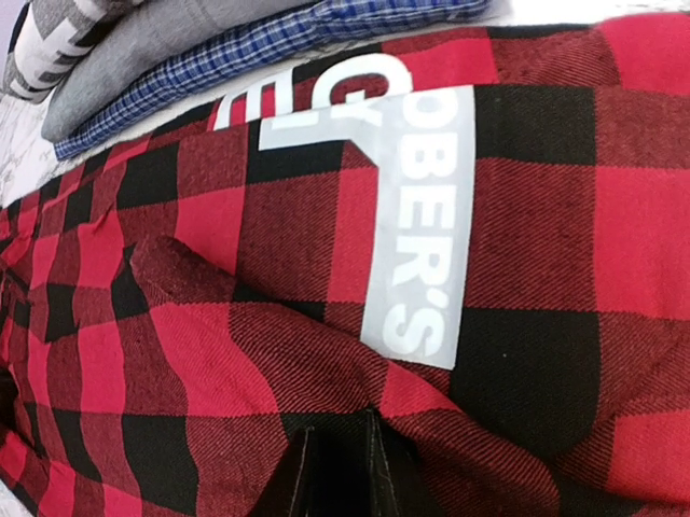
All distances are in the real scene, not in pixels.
Next, the distance between the spot at (173, 249) and the spot at (146, 463). -> 95 millimeters
i need the depth for the spot at (115, 479) -> 138 millimeters
depth from camera for the spot at (181, 242) -> 137 millimeters
depth from camera for the spot at (146, 463) -> 129 millimeters
